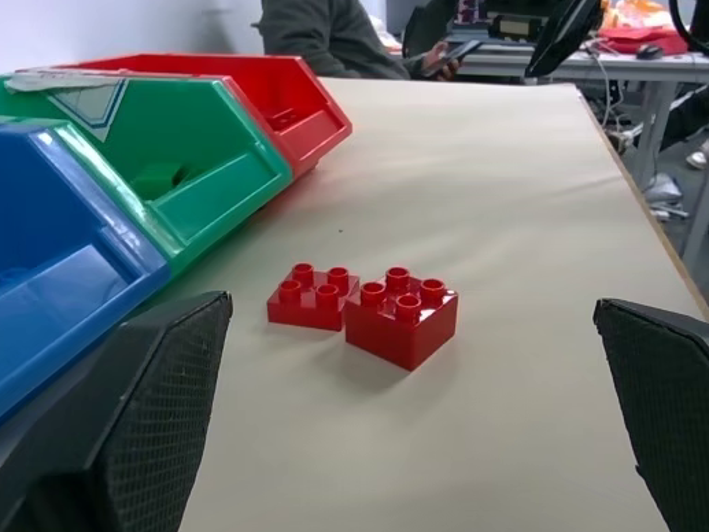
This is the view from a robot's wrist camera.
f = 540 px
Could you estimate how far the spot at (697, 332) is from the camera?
about 73mm
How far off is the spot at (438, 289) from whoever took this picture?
about 208mm
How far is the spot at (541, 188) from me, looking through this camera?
about 370mm
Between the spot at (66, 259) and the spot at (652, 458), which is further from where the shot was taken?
the spot at (66, 259)
